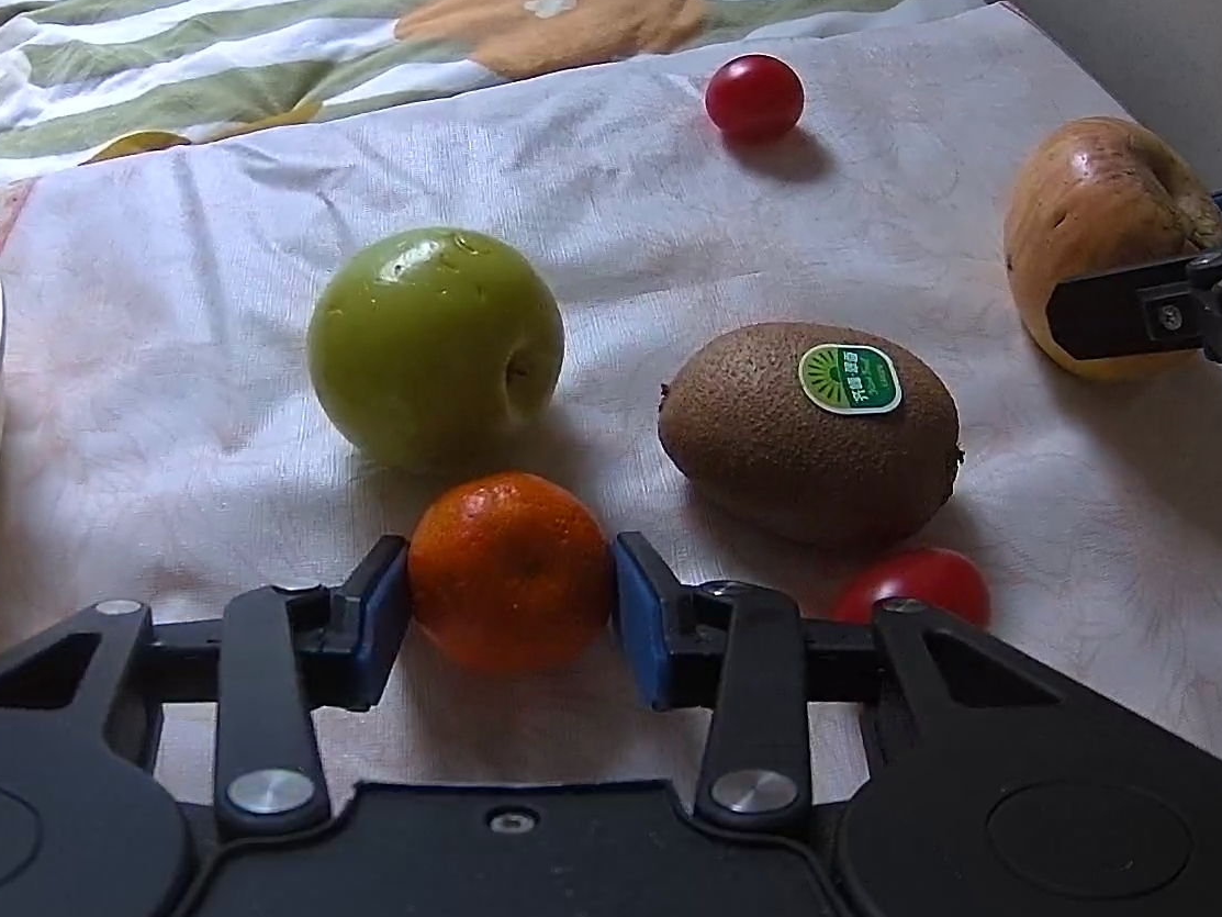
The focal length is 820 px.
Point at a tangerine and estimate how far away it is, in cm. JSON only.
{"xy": [511, 571], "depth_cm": 13.3}
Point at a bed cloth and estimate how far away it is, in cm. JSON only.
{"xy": [145, 376], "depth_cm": 20.9}
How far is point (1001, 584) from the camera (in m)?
0.15
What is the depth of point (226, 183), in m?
0.26
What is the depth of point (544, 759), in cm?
14.1
